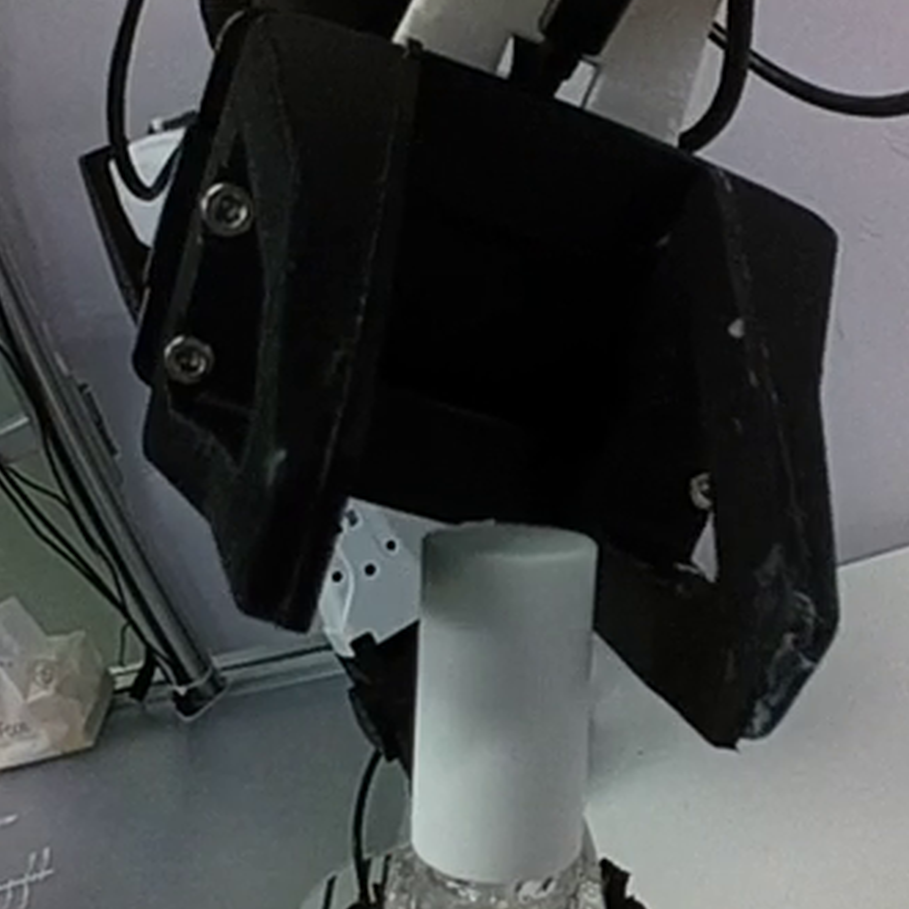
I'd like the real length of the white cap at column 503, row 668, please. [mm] Approx. 32 millimeters
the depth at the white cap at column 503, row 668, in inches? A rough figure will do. Approx. 3 inches
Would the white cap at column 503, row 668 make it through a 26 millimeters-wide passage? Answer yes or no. Yes
